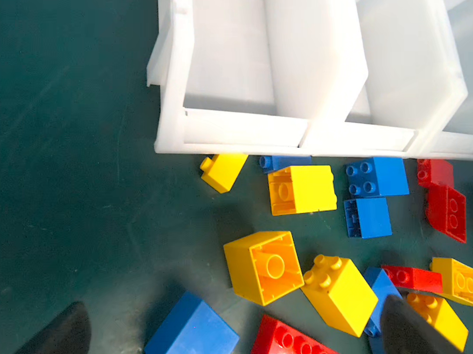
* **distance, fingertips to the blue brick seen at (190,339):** 8.2 centimetres
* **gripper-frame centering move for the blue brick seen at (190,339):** 2.2 centimetres to the left; 7.2 centimetres down
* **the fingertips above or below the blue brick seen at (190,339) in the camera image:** above
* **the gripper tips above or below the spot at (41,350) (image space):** above
